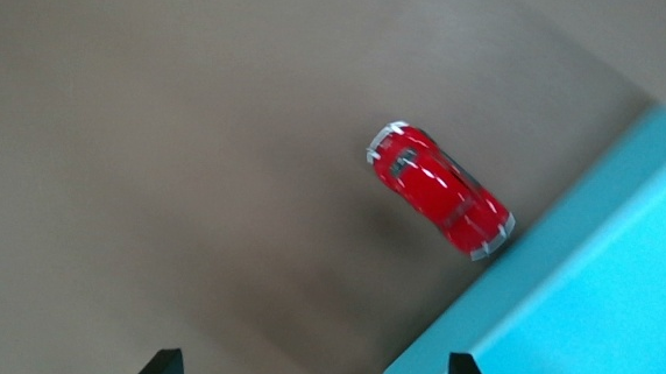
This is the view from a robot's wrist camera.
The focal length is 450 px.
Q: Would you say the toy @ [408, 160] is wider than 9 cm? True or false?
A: False.
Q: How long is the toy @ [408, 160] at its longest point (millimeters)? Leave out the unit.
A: 118
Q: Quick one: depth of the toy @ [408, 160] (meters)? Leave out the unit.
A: 0.310
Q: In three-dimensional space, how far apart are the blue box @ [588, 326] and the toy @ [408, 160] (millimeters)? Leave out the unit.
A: 195
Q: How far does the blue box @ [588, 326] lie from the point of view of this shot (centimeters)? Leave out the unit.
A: 34.7
